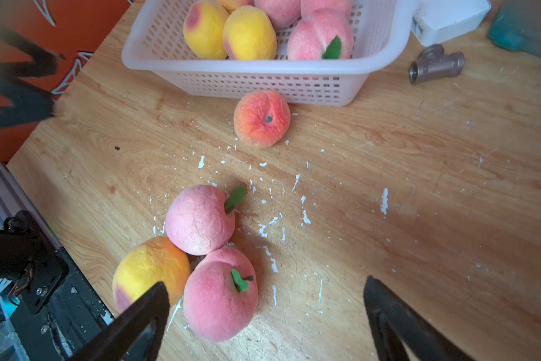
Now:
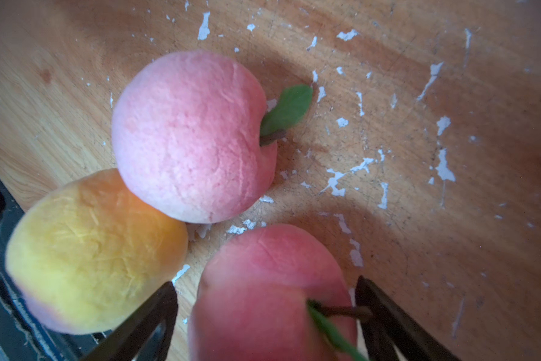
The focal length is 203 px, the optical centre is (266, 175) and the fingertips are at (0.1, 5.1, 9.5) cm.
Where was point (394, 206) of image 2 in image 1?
[288, 239]
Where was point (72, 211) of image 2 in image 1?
[144, 257]
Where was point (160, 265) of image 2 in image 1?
[176, 284]
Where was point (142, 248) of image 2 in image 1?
[169, 275]
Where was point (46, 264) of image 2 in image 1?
[133, 279]
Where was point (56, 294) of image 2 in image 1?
[135, 292]
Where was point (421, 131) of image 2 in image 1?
[295, 202]
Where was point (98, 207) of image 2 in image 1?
[154, 256]
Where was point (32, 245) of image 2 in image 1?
[128, 271]
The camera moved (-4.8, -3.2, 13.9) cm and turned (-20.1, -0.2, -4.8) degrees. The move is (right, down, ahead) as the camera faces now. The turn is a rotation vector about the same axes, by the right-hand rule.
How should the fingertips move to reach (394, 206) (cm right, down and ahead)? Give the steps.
Match in image 1: (288, 239)
Lens distortion: small
With the camera's turn undone = (288, 239) rotated by (20.1, 0.2, 4.8) degrees = (285, 167)
Disparity in x = 285 - 394 = -109 px
Pixels from centre = 285 - 266 = 19 px
Depth = (focal length * move right - pixels from centre * move ahead) / disparity = (203 * (-4.8) - 19 * 13.9) / (-109) = (-974.4 - 264.1) / (-109) = -1238.5 / (-109) = 11.4 cm
Right of the camera = (x - centre x) * depth / focal length = (394 - 266) * 11.4 / 203 = 7.2 cm
Down from the camera = (y - centre y) * depth / focal length = (206 - 175) * 11.4 / 203 = 1.7 cm
Offset = (right, down, depth) - fingertips = (7.2, 1.7, 11.4) - (0.1, 5.1, 9.5) = (7.1, -3.4, 1.9) cm
Between the fingers? no
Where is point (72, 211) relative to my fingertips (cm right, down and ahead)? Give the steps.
Match in image 1: (144, 257)
Lens distortion: small
With the camera's turn undone = (144, 257) rotated by (20.1, 0.2, 4.8) degrees = (150, 172)
Disparity in x = 150 - 72 = 78 px
Pixels from centre = 150 - 266 = -116 px
Depth = (focal length * move right - pixels from centre * move ahead) / disparity = (203 * (-4.8) - (-116) * 13.9) / 78 = (-974.4 - (-1612.4)) / 78 = 638 / 78 = 8.2 cm
Right of the camera = (x - centre x) * depth / focal length = (72 - 266) * 8.2 / 203 = -7.8 cm
Down from the camera = (y - centre y) * depth / focal length = (211 - 175) * 8.2 / 203 = 1.5 cm
Offset = (right, down, depth) - fingertips = (-7.8, 1.5, 8.2) - (0.1, 5.1, 9.5) = (-7.9, -3.6, -1.3) cm
Between the fingers? no
